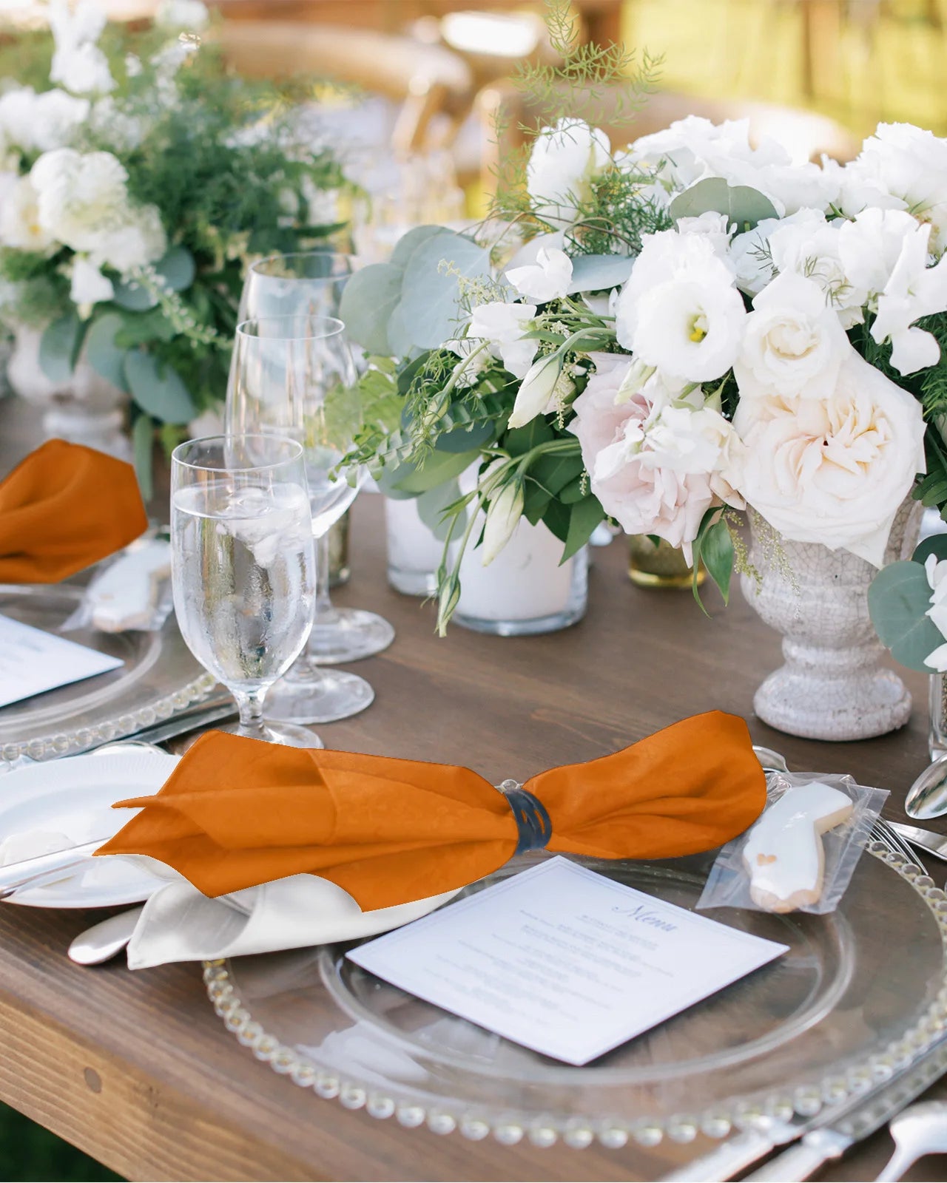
the white menu card located at (564, 960) depth (from camera) ... 898 millimetres
nearer the camera, the textured stone urn vase located at (826, 636) or the folded orange napkin located at (437, 810) ... The folded orange napkin
the white napkin located at (256, 918) observed depth ... 898 millimetres
